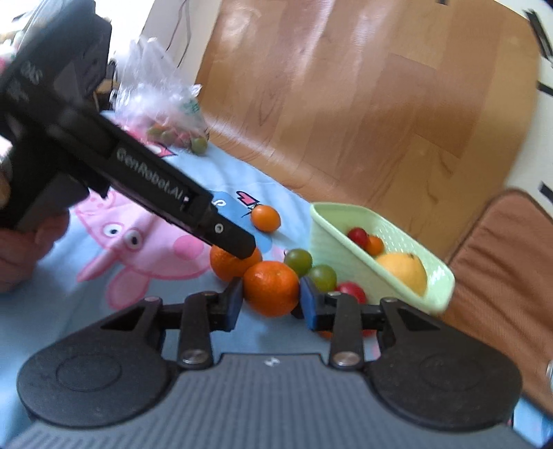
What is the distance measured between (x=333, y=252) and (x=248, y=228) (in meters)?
0.101

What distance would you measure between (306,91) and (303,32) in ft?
0.472

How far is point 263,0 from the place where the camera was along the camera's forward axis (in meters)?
0.460

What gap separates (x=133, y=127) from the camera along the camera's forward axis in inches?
17.04

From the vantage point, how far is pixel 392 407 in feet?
0.121

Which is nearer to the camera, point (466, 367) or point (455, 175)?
point (466, 367)

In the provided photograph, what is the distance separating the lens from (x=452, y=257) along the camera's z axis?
1.182 feet

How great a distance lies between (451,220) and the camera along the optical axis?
1.189 feet

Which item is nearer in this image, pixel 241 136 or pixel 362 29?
pixel 362 29

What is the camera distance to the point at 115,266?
6.61 inches

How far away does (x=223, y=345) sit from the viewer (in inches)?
5.97

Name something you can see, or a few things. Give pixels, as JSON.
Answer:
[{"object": "clear plastic bag", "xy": [162, 110]}]

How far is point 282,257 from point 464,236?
330mm

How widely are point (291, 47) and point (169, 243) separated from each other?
486 mm

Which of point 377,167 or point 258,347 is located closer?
point 258,347

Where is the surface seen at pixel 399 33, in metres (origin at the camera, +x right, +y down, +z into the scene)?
(0.232, -0.337, 0.324)

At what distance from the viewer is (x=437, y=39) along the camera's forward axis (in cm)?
28.6

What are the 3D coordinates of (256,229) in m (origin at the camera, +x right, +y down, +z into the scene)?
(-0.015, 0.008, 0.300)
